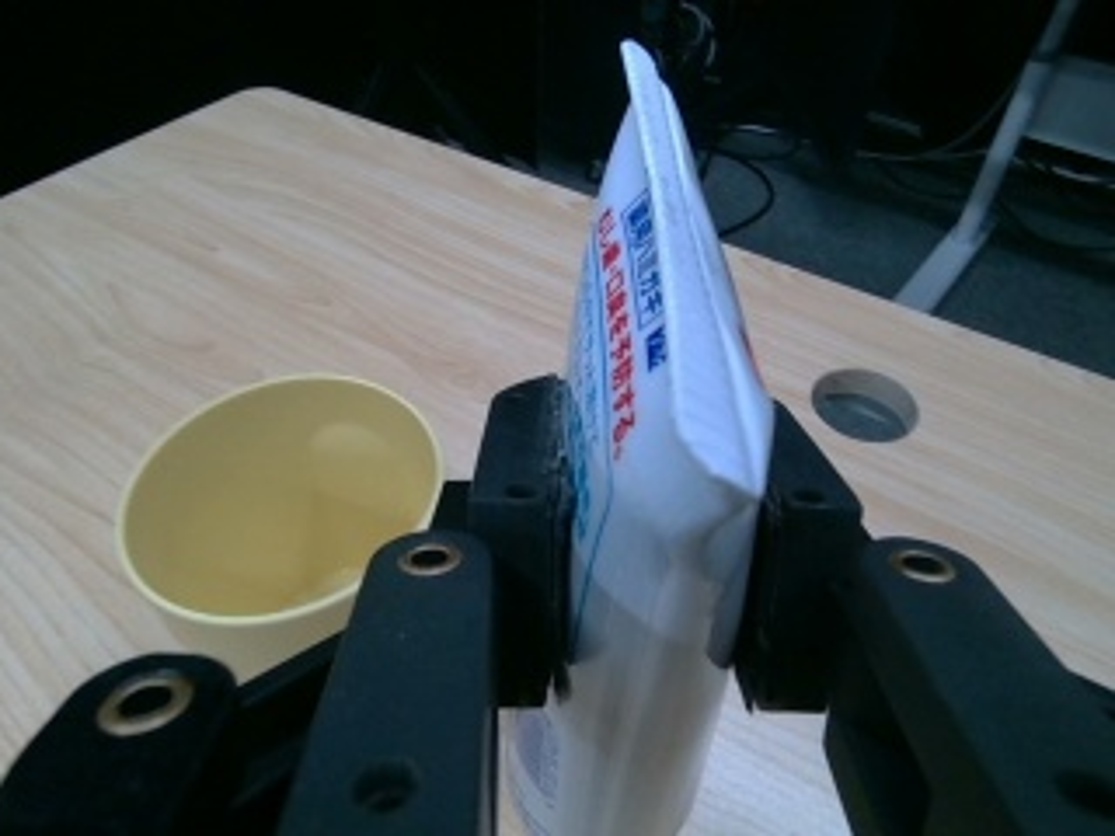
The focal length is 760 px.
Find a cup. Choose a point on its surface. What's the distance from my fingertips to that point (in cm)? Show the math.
Where the fingertips would meet: at (629, 461), depth ~ 11.2 cm
Cup: at (290, 478), depth ~ 25.5 cm
Ahead = object depth - fingertip depth = 25.5 - 11.2 = 14.3 cm
Right of the fingertips ~ -10.3 cm
Down from the fingertips ~ 1.4 cm
Total distance = sqrt(ahead**2 + right**2 + down**2) = sqrt(14.3**2 + (-10.3)**2 + 1.4**2) = 17.7 cm
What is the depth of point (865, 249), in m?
1.553
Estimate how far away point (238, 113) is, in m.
0.593
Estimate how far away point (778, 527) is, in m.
0.076
